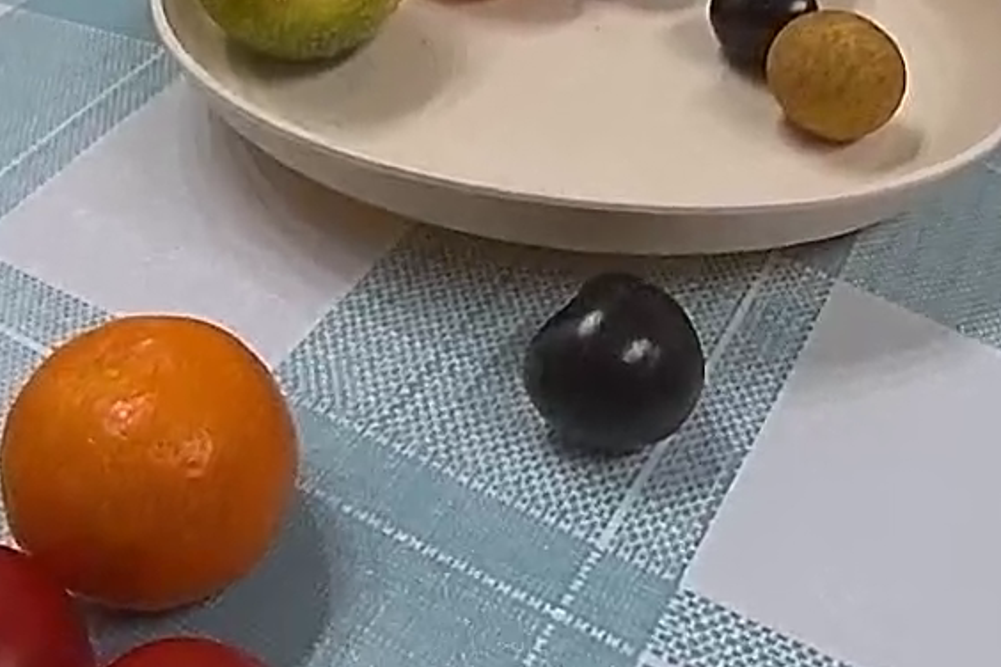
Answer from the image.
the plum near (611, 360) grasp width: 2.6 cm
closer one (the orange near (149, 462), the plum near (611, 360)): The orange
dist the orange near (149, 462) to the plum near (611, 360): 6.5 cm
